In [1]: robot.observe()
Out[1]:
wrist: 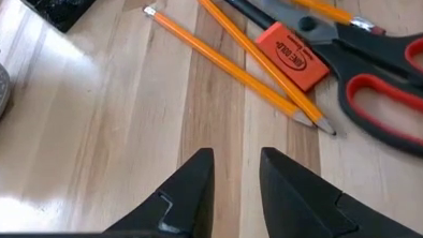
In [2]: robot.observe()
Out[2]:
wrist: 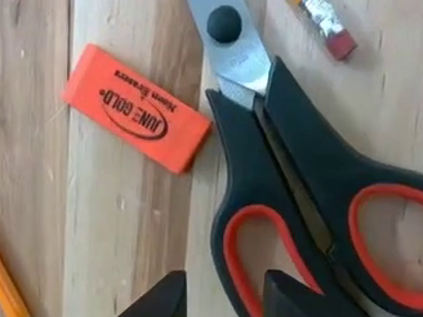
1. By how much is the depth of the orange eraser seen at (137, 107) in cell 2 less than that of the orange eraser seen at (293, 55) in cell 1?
0.08 metres
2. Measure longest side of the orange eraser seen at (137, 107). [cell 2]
0.05 metres
